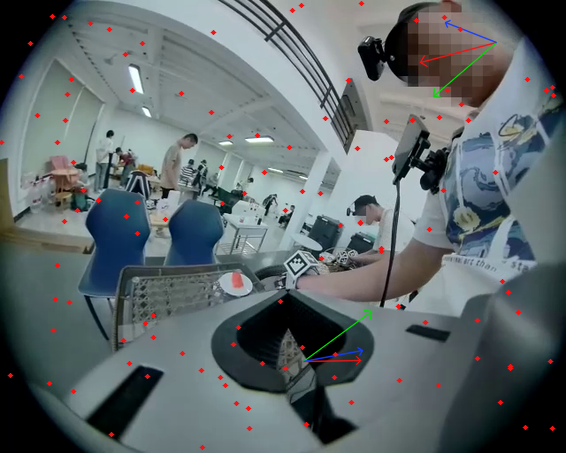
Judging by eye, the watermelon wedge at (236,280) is 1.8 feet from the camera.
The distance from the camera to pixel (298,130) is 8.4 feet.
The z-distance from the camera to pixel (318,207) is 16.5 feet.
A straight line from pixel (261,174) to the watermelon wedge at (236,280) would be 19.7 feet long.
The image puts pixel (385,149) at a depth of 8.3 feet.
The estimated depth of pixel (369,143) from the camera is 9.0 feet.
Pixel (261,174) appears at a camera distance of 19.4 feet.
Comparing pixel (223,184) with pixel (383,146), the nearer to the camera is pixel (383,146).
